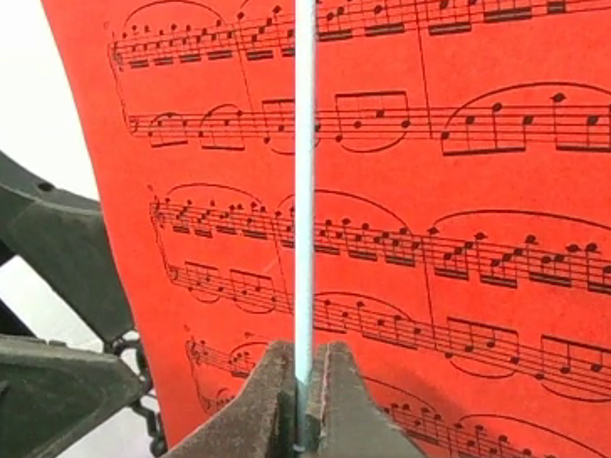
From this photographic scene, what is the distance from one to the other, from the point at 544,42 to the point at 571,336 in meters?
0.051

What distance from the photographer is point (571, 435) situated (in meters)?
0.134

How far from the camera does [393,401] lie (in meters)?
0.169

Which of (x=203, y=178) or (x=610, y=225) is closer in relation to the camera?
(x=610, y=225)

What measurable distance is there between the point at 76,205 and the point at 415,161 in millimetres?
178

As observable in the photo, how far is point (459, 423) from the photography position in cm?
15.6

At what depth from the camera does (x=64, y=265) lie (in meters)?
0.287

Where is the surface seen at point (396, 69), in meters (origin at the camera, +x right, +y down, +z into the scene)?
(0.017, -0.030, 0.138)

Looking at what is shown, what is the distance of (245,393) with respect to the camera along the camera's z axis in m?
0.109

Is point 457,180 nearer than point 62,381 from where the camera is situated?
Yes

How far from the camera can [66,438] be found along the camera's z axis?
7.88 inches

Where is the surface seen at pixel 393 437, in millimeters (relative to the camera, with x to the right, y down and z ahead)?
(11, 27, 92)

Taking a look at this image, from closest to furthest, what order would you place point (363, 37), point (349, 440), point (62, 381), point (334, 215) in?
1. point (349, 440)
2. point (363, 37)
3. point (334, 215)
4. point (62, 381)

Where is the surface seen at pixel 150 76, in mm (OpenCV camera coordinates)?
(-40, -40, 196)

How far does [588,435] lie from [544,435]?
1.0 centimetres

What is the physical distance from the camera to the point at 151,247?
22.5 cm

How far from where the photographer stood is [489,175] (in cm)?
13.0

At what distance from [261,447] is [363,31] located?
0.085 metres

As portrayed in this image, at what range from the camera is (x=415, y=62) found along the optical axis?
13.5 cm

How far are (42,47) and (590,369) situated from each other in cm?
65.0

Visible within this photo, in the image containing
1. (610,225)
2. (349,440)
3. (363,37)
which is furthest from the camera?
(363,37)

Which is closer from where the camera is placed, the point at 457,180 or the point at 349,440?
the point at 349,440

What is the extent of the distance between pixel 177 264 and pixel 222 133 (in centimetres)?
5.2
